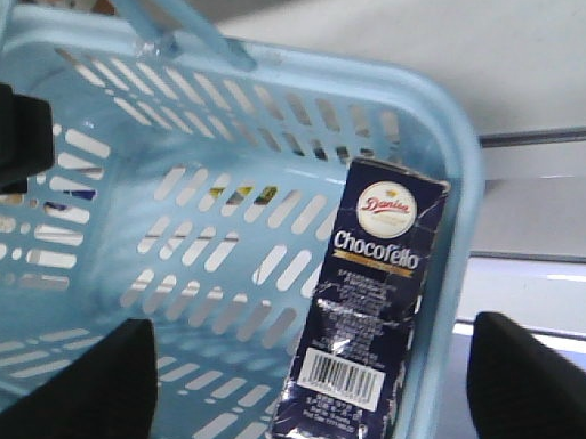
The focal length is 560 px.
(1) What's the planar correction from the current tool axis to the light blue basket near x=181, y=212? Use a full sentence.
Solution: In the end effector's frame, pointing the fingers straight at the light blue basket near x=181, y=212 calls for a shift of 9.1 centimetres to the left and 7.8 centimetres down.
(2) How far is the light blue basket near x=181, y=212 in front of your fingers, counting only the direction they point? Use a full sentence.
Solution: The light blue basket near x=181, y=212 lies ahead of the gripper tips, along the gripper axis, by 29.3 centimetres.
